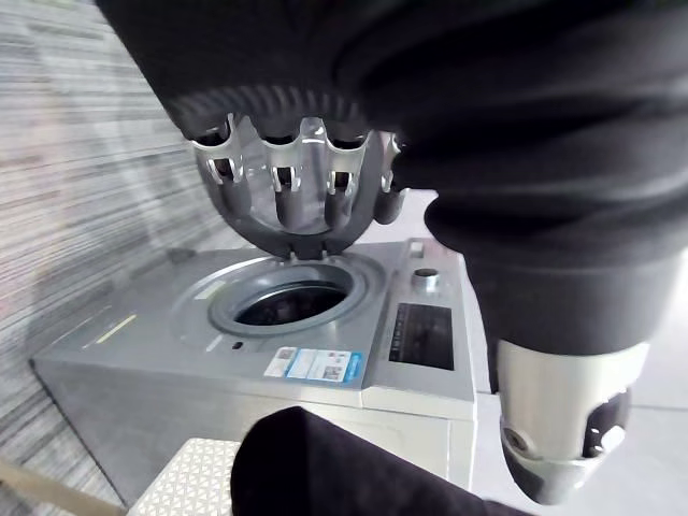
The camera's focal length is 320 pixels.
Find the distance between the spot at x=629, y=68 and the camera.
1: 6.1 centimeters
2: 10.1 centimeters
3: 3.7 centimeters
3
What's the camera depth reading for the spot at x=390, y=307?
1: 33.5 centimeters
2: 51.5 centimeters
2
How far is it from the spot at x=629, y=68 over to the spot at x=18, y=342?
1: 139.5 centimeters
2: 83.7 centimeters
2
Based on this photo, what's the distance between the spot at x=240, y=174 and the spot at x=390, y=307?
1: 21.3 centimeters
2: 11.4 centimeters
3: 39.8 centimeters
3
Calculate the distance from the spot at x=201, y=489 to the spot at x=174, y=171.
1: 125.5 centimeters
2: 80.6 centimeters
2
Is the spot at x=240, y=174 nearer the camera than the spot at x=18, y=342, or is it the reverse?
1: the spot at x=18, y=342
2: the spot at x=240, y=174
2
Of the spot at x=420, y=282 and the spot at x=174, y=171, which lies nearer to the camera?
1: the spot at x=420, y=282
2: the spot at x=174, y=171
1
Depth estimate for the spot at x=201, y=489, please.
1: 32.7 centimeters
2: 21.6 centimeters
1
